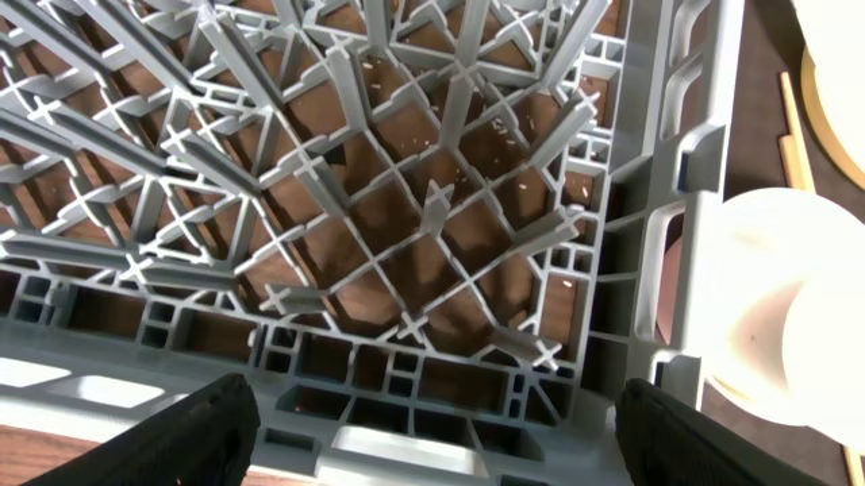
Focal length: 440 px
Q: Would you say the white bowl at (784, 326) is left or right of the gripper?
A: right
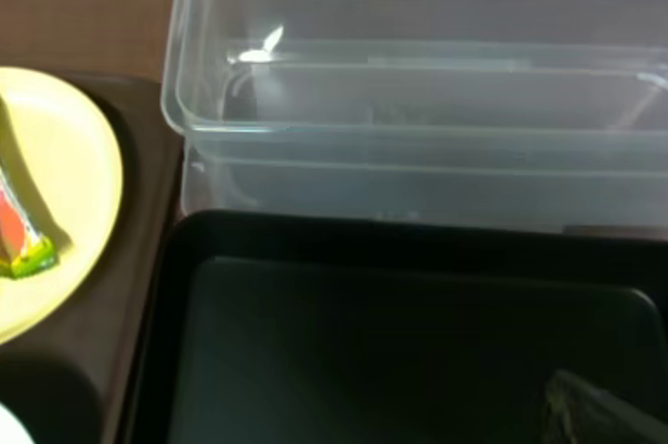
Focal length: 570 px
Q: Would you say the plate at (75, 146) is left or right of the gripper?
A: left
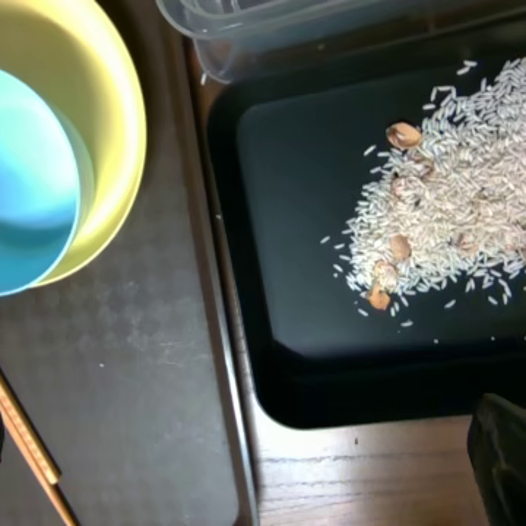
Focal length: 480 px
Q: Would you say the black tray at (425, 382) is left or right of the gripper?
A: right
